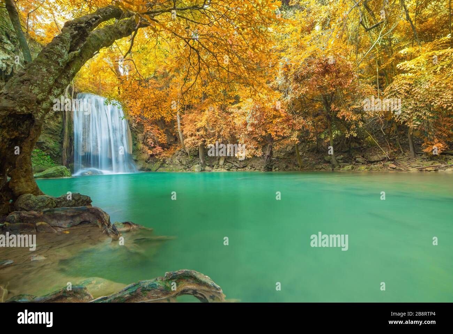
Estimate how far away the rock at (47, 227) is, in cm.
326.2
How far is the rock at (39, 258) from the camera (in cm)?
236.7
